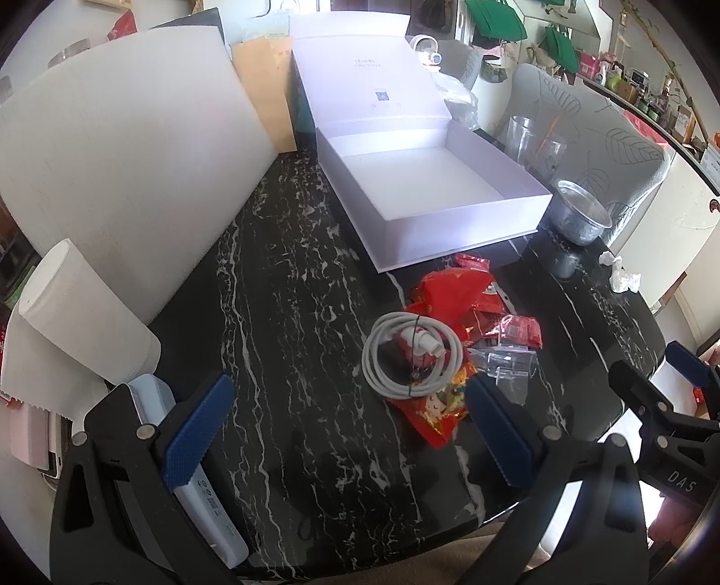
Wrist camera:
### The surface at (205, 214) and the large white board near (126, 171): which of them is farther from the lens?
the surface at (205, 214)

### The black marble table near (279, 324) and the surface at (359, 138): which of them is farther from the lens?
the surface at (359, 138)

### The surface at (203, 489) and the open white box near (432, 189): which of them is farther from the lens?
the open white box near (432, 189)

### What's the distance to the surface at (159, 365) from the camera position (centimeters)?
~19.2 centimeters

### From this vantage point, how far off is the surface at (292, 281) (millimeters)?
~244 millimeters

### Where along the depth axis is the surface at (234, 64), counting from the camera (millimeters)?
~264 millimeters

